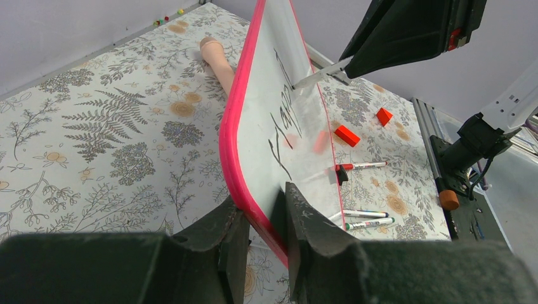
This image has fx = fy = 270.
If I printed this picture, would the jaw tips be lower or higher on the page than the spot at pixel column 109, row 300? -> In the picture, the jaw tips appear higher than the spot at pixel column 109, row 300.
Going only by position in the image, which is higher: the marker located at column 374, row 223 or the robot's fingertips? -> The robot's fingertips are higher in the image.
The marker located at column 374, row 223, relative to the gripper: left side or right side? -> Right, I think.
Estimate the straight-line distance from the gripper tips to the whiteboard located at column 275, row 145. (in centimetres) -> approx 2.6 cm
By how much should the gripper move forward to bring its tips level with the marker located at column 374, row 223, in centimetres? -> Approximately 11.1 cm.
